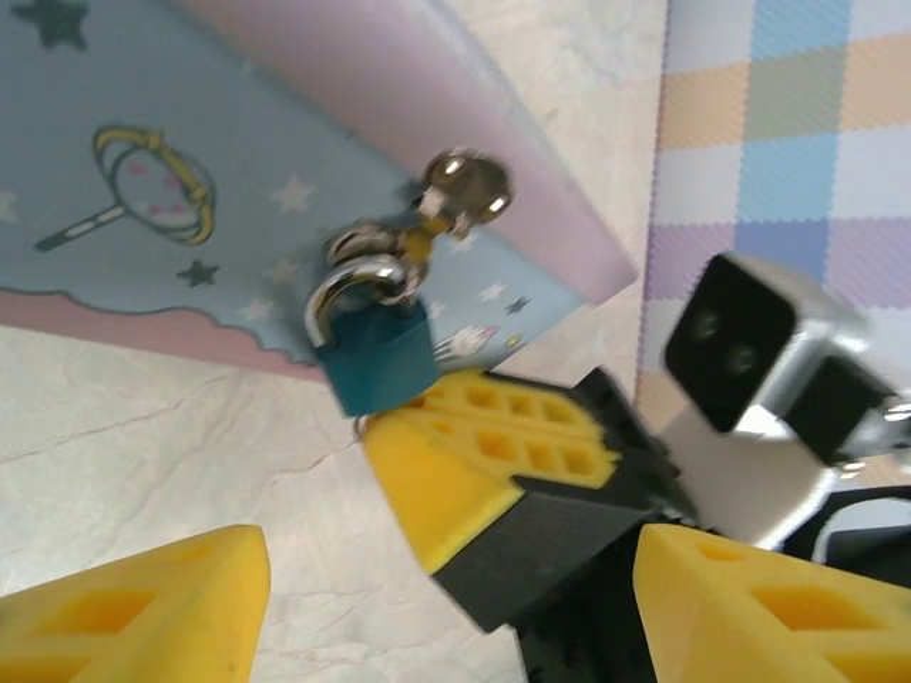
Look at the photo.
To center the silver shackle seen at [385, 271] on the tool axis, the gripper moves 12 mm to the left and 39 mm up.
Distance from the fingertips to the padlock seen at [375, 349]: 43 mm.
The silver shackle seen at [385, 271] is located 51 mm from the end effector's fingertips.
